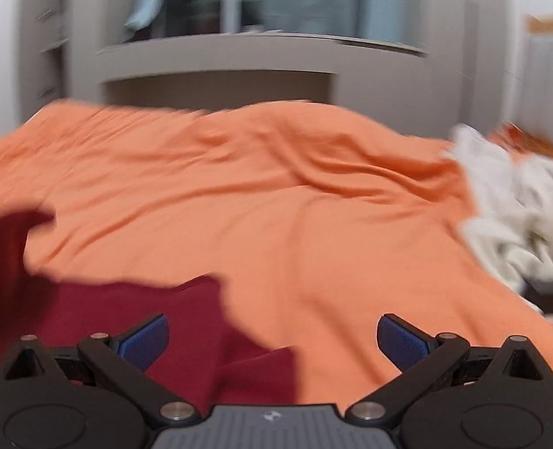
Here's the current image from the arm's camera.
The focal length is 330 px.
Please tell me the depth of point (546, 256) as seen from the camera. -> 369 millimetres
Of point (486, 331) and point (371, 130), which sits deeper in the scene? -> point (371, 130)
Which one is less deep in the scene, point (357, 192) or point (334, 85)? -> point (357, 192)
From point (486, 331), how far is point (357, 192)? -> 426 millimetres
Tell me the distance between the camera and point (139, 165). -> 788 millimetres
How far is point (339, 51) located from point (371, 130)? -> 1031 millimetres
What's the depth of point (339, 51) in this frame? -> 1499 millimetres
